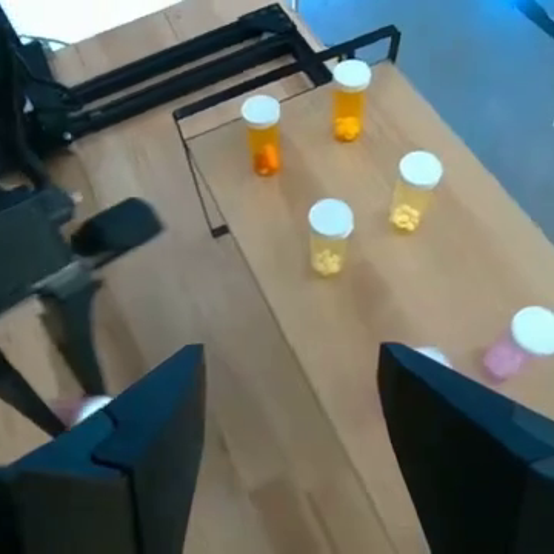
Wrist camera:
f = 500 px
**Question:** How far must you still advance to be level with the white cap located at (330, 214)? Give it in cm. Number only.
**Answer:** 19.9

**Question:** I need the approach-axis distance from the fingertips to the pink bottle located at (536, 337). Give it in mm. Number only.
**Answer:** 132

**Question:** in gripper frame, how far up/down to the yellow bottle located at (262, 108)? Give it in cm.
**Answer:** up: 4.4

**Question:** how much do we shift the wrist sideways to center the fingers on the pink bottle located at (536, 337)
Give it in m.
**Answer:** right: 0.135

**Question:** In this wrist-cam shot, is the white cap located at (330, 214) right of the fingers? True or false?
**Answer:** True.

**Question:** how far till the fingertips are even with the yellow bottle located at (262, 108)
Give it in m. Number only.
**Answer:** 0.271

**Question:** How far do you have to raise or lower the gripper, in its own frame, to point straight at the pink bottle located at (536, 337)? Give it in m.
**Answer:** down: 0.063

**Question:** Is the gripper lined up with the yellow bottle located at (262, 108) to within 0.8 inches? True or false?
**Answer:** False.

